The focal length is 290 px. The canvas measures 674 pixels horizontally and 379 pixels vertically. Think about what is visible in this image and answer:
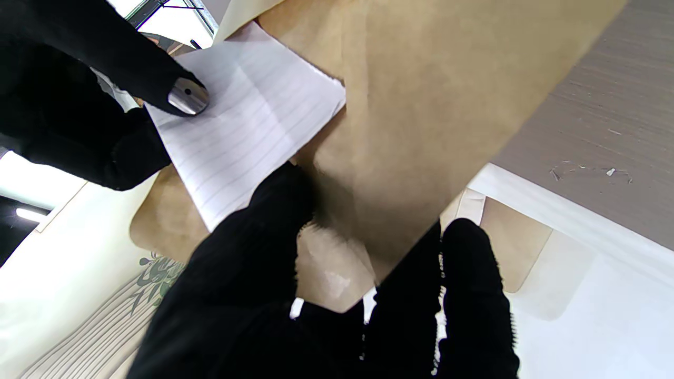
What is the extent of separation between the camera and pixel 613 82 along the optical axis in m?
0.253

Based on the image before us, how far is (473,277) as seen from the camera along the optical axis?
0.099 m

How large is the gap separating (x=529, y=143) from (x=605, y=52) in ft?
0.496

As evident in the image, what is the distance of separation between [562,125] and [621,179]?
0.090 m

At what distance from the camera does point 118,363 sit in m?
0.547

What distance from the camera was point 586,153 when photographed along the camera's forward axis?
0.328m

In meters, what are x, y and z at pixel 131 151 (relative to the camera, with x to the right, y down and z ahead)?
(-0.105, -0.023, 0.154)

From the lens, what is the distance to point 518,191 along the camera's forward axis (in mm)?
432

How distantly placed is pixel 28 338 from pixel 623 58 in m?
1.217

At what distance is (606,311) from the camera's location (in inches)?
13.06

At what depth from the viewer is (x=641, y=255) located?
351mm

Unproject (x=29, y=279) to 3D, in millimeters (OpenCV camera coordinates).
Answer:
(-900, 257, 854)

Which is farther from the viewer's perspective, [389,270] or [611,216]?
[611,216]

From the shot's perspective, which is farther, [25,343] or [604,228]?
[25,343]

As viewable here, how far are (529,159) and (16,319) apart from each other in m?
1.273

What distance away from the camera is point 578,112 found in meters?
0.298

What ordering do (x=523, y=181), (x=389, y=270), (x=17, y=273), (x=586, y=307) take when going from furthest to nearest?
(x=17, y=273) → (x=523, y=181) → (x=586, y=307) → (x=389, y=270)

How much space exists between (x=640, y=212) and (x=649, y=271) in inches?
2.91

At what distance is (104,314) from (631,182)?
951 mm

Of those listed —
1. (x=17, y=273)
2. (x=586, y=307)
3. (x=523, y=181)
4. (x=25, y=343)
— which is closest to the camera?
(x=586, y=307)

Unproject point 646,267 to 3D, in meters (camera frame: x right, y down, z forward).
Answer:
(0.391, 0.089, 0.343)

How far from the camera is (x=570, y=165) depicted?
357 millimetres
